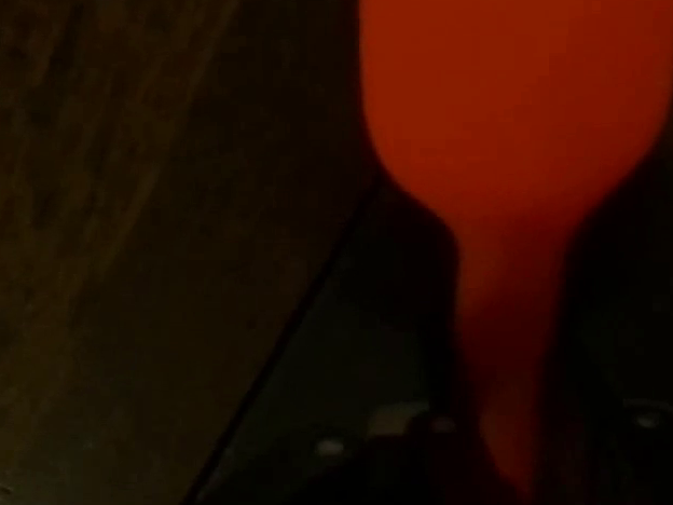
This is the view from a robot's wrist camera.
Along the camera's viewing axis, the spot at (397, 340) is 0.174 meters out.
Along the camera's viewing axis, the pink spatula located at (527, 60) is 0.128 meters out.
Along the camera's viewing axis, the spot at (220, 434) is 0.189 meters out.
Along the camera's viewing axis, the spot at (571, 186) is 0.136 meters out.
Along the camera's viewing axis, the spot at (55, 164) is 0.165 meters out.
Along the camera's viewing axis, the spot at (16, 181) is 0.167 meters out.
